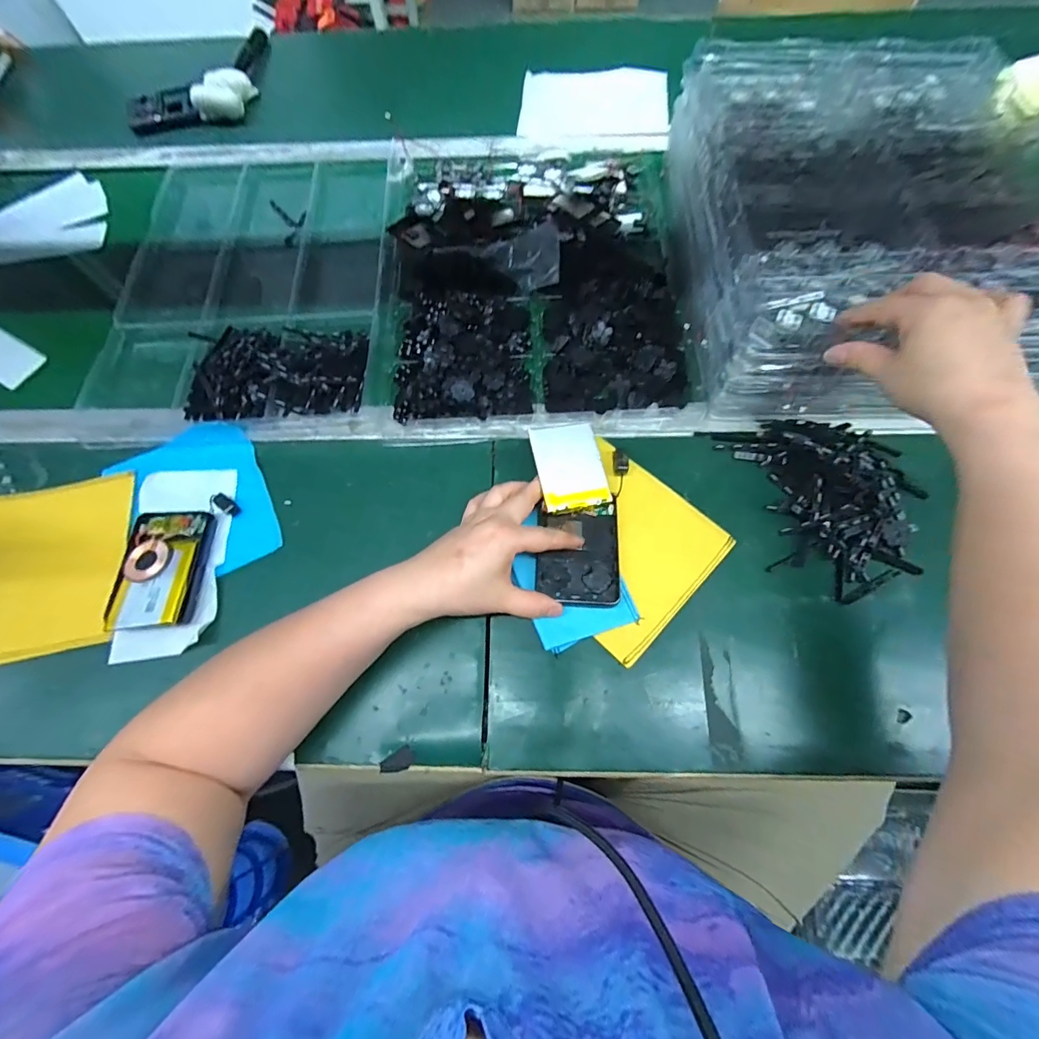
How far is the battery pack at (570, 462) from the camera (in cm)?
40.6
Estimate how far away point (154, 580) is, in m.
0.394
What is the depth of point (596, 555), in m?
0.383
